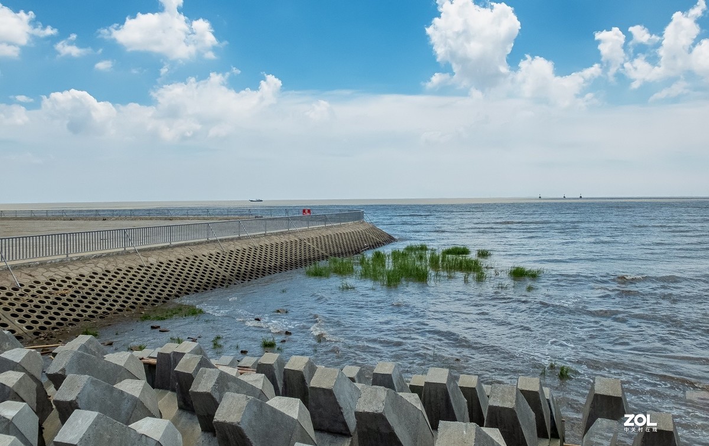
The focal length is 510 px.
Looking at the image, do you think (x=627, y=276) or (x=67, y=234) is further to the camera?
(x=627, y=276)

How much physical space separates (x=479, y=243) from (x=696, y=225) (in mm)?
42628

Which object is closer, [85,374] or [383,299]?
[85,374]

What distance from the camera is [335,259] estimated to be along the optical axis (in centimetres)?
3131

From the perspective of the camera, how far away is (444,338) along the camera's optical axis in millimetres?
14680

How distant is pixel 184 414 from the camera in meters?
5.30

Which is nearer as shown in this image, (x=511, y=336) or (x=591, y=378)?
(x=591, y=378)

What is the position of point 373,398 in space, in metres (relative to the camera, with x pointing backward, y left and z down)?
(-3.85, -0.14, 1.32)

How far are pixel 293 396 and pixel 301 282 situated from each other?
1998cm

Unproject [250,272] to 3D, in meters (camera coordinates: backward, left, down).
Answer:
(-26.59, 5.39, 2.55)

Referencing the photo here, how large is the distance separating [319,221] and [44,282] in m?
24.1

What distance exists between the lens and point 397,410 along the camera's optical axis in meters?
3.97

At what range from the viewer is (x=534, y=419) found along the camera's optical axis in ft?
16.4

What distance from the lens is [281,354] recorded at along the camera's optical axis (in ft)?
42.9

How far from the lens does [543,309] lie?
18703 millimetres

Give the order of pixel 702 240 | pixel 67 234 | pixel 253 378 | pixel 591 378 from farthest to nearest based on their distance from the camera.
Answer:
pixel 702 240
pixel 67 234
pixel 591 378
pixel 253 378

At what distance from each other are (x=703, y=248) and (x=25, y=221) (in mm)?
65643

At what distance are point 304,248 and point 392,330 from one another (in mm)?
18251

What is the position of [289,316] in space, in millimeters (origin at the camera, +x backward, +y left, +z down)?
(-17812, 2275, 3273)

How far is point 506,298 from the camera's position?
68.0 feet

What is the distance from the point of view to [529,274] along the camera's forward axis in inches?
1036

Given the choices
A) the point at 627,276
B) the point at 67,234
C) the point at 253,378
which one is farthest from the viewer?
the point at 627,276

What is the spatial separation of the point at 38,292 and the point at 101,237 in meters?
5.40
